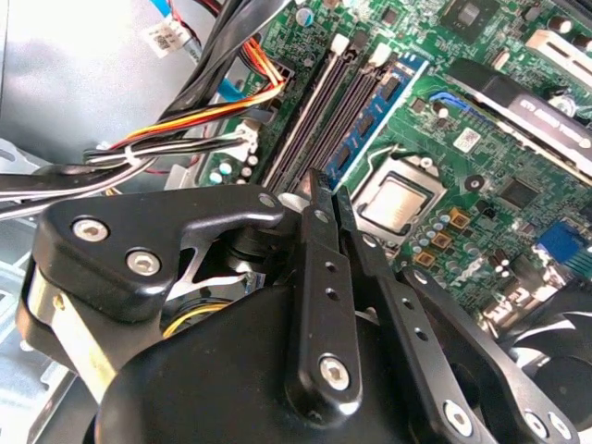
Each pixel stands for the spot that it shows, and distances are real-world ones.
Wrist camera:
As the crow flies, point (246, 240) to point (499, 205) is twenty centimetres.
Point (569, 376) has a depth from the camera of nineteen centimetres.
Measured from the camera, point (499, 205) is twenty-four centimetres away.
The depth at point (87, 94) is twenty-three centimetres.
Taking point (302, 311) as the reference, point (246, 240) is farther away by four centimetres.
